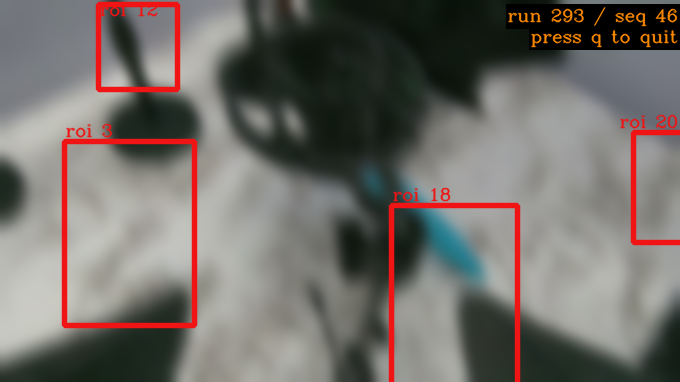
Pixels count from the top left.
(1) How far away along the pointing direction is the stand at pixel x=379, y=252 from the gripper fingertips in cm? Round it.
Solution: 3
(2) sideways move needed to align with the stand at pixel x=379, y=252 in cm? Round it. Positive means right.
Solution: 2
